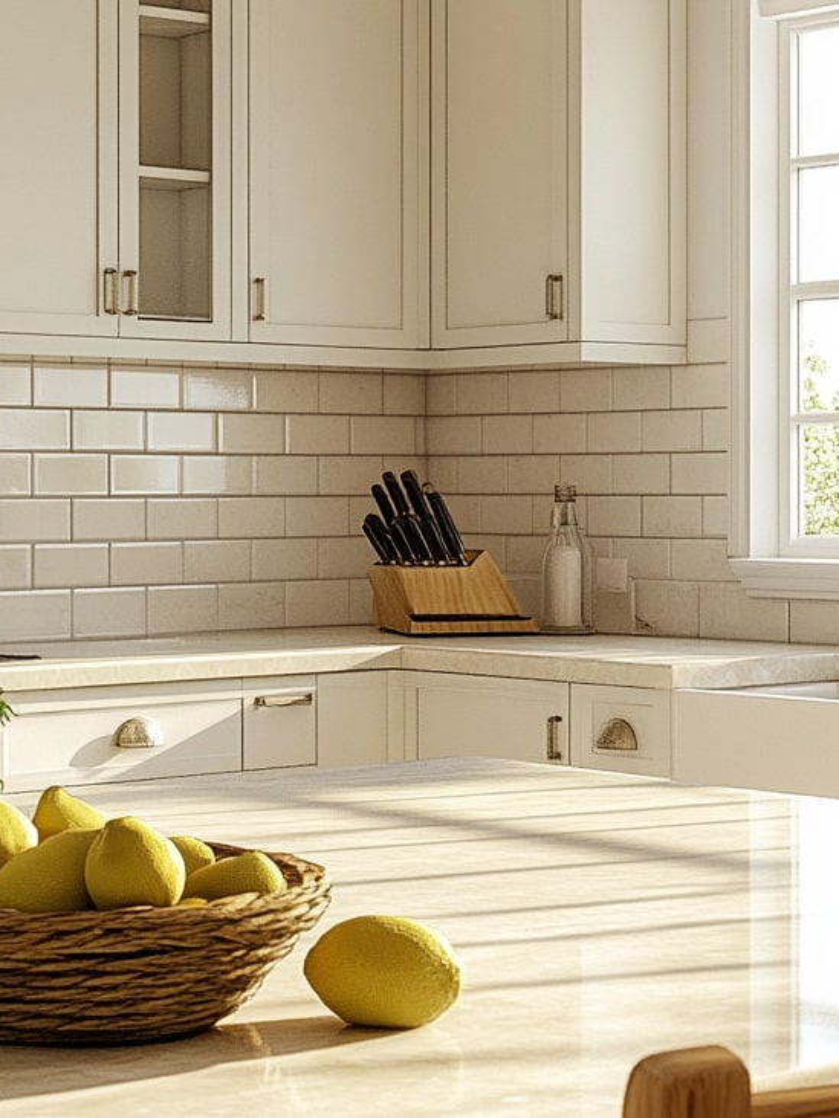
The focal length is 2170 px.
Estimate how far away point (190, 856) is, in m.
1.438
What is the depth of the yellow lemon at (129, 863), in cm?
129.3
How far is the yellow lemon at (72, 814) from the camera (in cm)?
156.5
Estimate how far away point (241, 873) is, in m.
1.370
